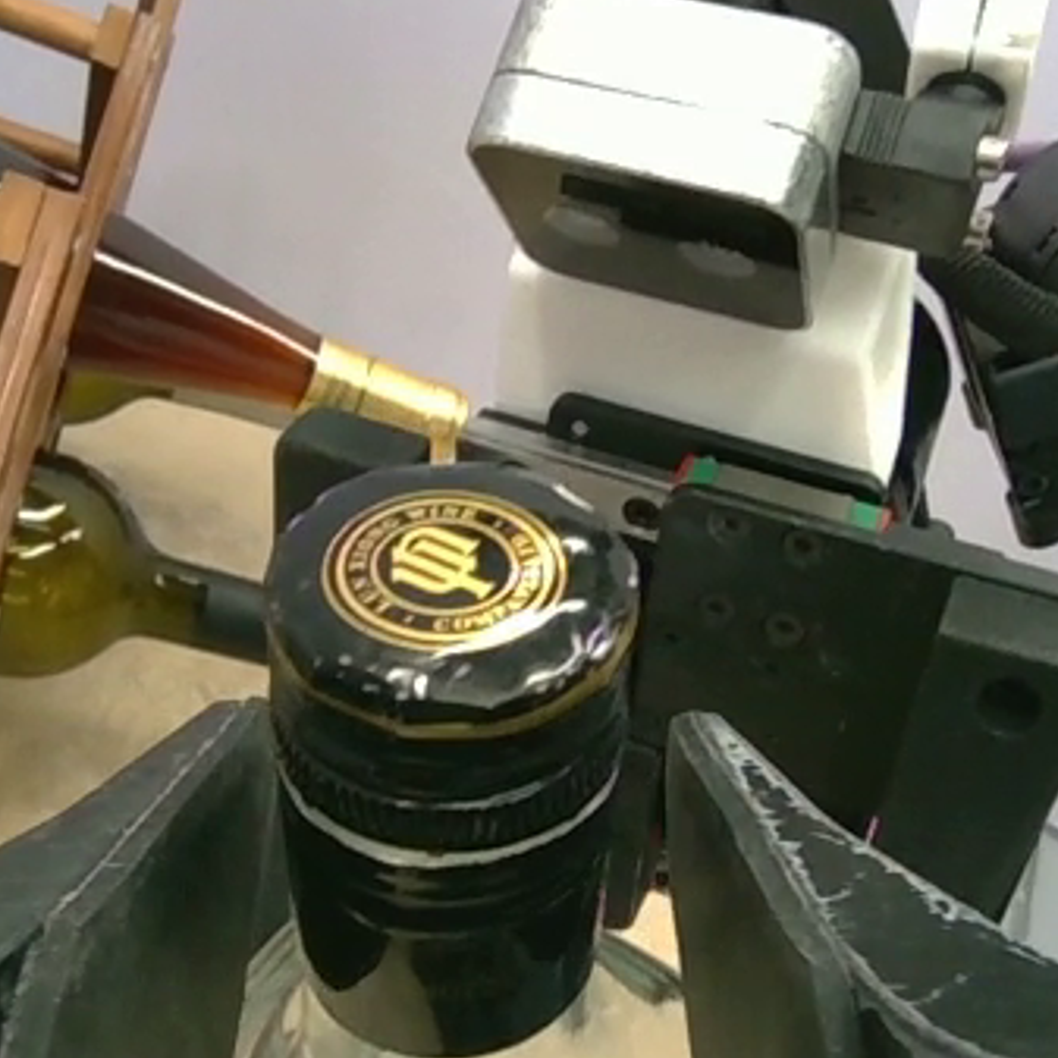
To slide the label at <447, 563> toward the wine bottle at <180, 334>, which way should I push it, left or right, from the camera's view?
left

Which way should the wine bottle at <180, 334> slide to reach the nearer side edge of the photo, left or right?
left

Pulled directly away from the camera, would the label at <447, 563> lead the way ahead of the wine bottle at <180, 334>?
no

